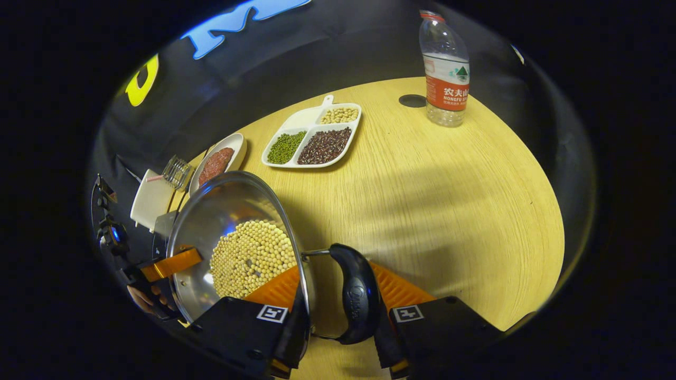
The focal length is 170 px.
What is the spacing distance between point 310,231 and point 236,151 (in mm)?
319

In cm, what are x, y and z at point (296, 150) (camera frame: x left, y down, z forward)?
(6.6, -7.6, 24.4)

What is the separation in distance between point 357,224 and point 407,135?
150mm

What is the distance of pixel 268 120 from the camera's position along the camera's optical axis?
0.386 meters

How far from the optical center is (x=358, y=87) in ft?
1.095

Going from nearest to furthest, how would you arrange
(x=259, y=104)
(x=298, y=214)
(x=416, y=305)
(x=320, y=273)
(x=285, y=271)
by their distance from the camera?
1. (x=416, y=305)
2. (x=285, y=271)
3. (x=320, y=273)
4. (x=298, y=214)
5. (x=259, y=104)

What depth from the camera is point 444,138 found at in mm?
182

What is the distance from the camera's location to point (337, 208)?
182 mm

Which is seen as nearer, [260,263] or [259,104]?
[260,263]

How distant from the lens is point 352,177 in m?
0.197

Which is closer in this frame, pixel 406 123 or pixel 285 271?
pixel 285 271

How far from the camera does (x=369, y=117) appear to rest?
0.248m

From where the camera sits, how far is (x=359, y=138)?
0.229 metres

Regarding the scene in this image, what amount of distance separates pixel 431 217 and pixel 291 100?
44.6 cm

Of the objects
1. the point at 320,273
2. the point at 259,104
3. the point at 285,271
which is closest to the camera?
the point at 285,271

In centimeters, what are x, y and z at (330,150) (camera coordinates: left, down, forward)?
(1.2, -6.5, 21.3)

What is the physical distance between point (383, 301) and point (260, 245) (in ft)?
0.519

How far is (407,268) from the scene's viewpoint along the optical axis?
0.127m

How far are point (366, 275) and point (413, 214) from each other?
0.089 meters

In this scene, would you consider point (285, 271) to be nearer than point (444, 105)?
Yes

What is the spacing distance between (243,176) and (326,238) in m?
0.114

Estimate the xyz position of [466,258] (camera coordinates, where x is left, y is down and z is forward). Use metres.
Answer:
(-0.114, 0.065, 0.110)

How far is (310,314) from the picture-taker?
0.073m
